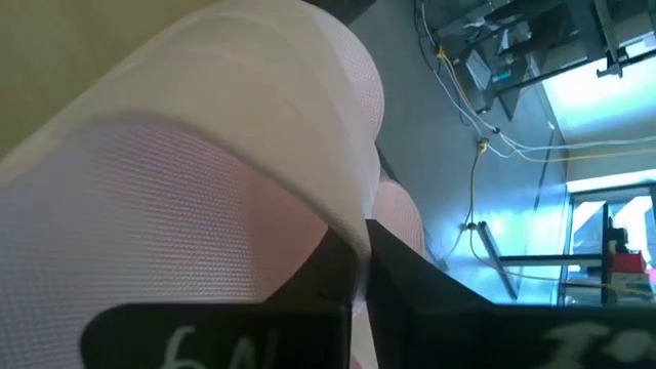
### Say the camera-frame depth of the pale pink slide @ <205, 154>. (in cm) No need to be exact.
About 12 cm.

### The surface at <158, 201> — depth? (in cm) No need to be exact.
About 11 cm.

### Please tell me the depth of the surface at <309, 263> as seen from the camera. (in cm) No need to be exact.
About 7 cm.

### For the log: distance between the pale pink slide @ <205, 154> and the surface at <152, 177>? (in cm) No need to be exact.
About 2 cm.

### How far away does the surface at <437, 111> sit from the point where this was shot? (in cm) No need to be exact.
About 226 cm.

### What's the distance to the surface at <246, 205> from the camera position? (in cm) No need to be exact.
About 13 cm.

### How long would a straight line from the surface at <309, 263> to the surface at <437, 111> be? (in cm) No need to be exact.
About 236 cm.

